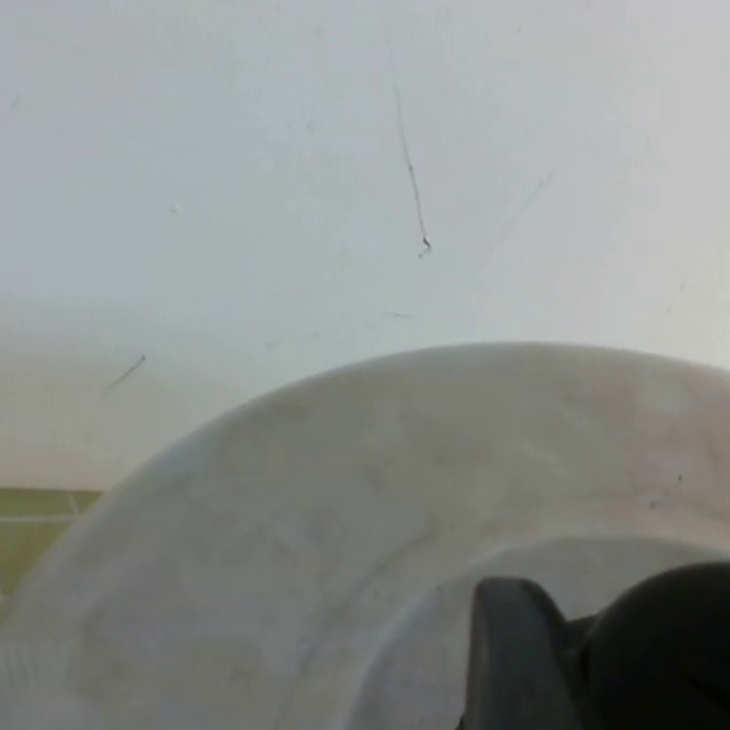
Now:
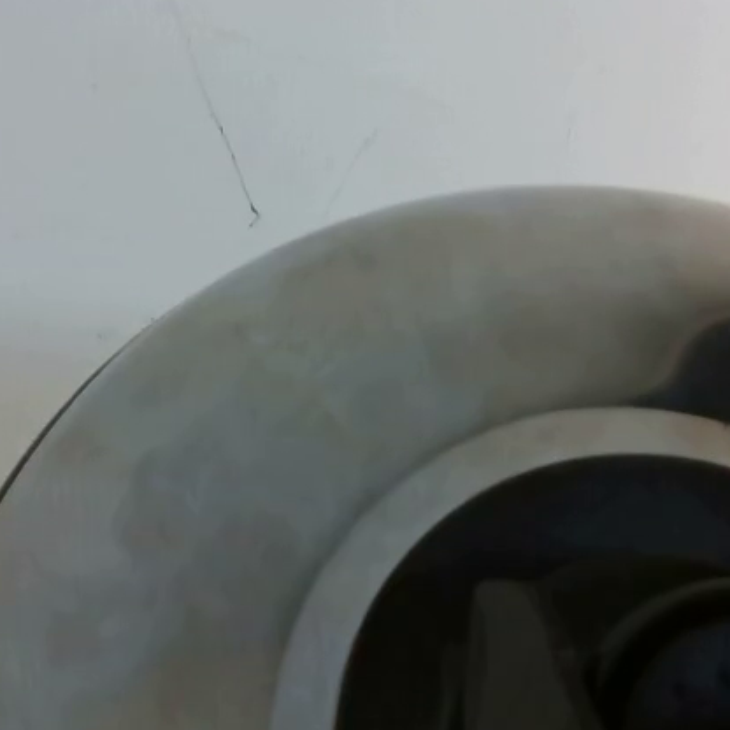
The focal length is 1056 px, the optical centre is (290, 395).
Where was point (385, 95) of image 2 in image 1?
[566, 145]
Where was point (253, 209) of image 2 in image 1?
[425, 242]
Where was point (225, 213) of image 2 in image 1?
[400, 243]
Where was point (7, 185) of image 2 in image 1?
[213, 207]
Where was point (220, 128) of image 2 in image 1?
[408, 167]
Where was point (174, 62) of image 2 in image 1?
[378, 106]
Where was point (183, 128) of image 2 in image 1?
[375, 166]
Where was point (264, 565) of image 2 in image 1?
hidden
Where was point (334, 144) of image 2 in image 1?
[510, 187]
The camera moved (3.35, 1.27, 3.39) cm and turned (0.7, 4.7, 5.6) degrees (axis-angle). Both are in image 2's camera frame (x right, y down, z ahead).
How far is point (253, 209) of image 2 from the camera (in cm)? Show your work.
In image 1: (425, 242)
Lens distortion: small
Without the rotation = (425, 242) rotated by (-0.7, -4.7, -5.6) degrees = (323, 248)
Shift in x = 323 - 253 = 70 px
Pixels from centre = 323 - 290 = 33 px
Depth = (focal length * move right - pixels from centre * move ahead) / shift = (1056 * 3.35 - 33 * 3.39) / 70 = (3537.6 - 111.87) / 70 = 3425.73 / 70 = 48.9 cm
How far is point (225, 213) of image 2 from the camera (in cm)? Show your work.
In image 1: (400, 243)
Lens distortion: small
Without the rotation = (400, 243) rotated by (-0.7, -4.7, -5.6) degrees = (298, 251)
Shift in x = 298 - 225 = 73 px
Pixels from centre = 298 - 290 = 8 px
Depth = (focal length * move right - pixels from centre * move ahead) / shift = (1056 * 3.35 - 8 * 3.39) / 73 = (3537.6 - 27.12) / 73 = 3510.48 / 73 = 48.1 cm
